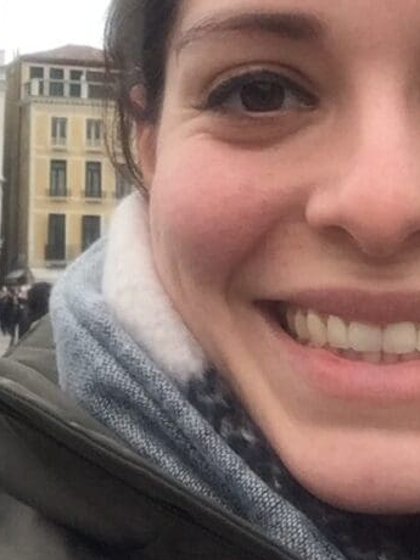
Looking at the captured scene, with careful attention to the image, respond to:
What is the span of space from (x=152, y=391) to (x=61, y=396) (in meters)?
0.10

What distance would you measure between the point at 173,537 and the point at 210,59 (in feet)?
1.64

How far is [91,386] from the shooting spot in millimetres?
1112

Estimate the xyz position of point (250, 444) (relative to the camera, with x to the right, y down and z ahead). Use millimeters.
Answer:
(41, 171, 1083)

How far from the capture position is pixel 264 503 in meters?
1.03

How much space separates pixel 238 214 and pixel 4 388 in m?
0.32

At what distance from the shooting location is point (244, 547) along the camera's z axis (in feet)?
3.32

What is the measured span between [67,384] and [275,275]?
0.92 feet

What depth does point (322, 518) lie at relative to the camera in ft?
3.47

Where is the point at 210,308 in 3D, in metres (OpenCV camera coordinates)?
(0.00, 0.03, 1.08)

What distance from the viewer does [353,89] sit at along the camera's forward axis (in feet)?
3.33

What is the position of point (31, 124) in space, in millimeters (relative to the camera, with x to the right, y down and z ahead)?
(-8322, -7172, 44974)

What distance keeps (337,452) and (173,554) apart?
0.20 m

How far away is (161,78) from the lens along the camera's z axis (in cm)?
123

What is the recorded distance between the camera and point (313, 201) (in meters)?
1.00

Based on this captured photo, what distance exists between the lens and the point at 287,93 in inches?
41.4

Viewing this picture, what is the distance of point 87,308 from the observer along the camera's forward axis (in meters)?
1.19

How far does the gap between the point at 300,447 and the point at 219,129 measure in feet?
1.10
